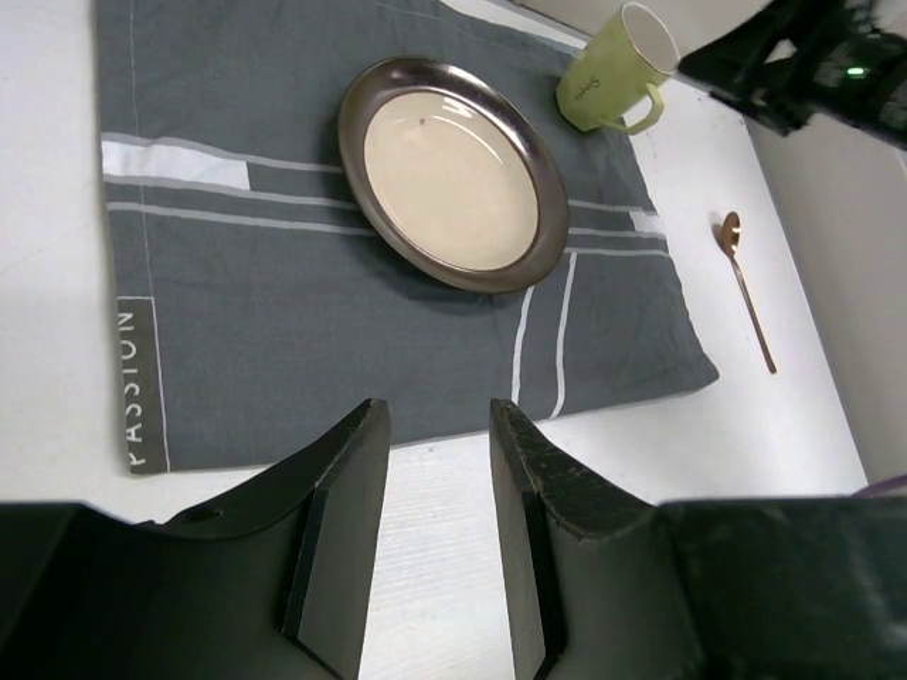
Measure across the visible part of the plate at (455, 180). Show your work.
Actual span ≈ 21.9 cm
Edge pixels: (356, 80), (548, 272)
Apparent span = sqrt((548 - 356)^2 + (272 - 80)^2) = 272 px
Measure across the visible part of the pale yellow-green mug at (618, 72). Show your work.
Actual span ≈ 10.1 cm
Edge pixels: (586, 47), (664, 109)
Apparent span = sqrt((664 - 586)^2 + (109 - 47)^2) = 100 px
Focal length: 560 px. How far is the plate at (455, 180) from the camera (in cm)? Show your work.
Distance = focal length * actual span / apparent span = 560 * 21.9 / 272 = 45.1 cm
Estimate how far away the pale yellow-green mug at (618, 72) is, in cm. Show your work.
Distance = focal length * actual span / apparent span = 560 * 10.1 / 100 = 56.6 cm
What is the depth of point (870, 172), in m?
0.75
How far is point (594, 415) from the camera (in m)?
0.50
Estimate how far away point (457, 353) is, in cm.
43.3
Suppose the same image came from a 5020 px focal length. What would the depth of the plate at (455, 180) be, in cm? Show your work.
Distance = focal length * actual span / apparent span = 5020 * 21.9 / 272 = 404.2 cm
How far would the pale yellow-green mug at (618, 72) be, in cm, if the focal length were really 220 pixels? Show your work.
Distance = focal length * actual span / apparent span = 220 * 10.1 / 100 = 22.2 cm
